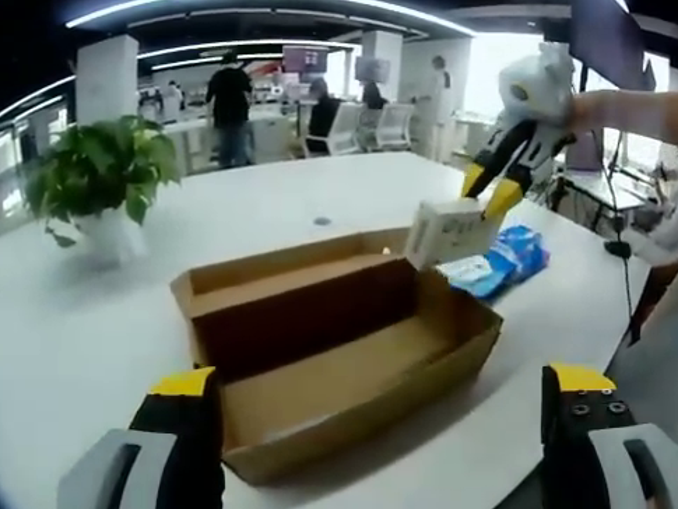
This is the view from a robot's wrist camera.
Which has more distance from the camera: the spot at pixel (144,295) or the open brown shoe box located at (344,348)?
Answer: spot at pixel (144,295)
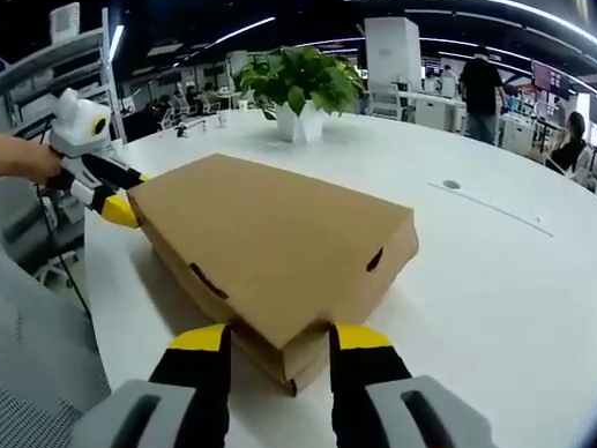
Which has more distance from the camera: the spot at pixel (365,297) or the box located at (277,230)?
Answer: box located at (277,230)
